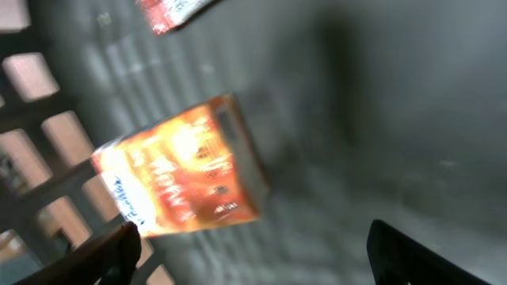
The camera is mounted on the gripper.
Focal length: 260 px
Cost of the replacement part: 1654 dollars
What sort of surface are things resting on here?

They are on a dark grey surface.

In the gripper's own coordinates, how far up or down is the point at (186, 169) from its approach axis?

Target offset 1.5 centimeters up.

Could you work out how far sideways the hand needs to shift to line up with the point at (186, 169)?

For the point at (186, 169): 2.7 centimeters to the left.

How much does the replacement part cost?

The replacement part costs 1654 dollars.

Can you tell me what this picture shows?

A blurry close-up shows a shiny orange and white packet on a dark grey surface, with a dark slatted object to the left and dark gripper tips at the bottom edge.

how much further does the gripper need to advance to be level with the point at (186, 169)

Still 2.1 centimeters.

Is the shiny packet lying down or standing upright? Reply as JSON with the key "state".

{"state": "lying down"}

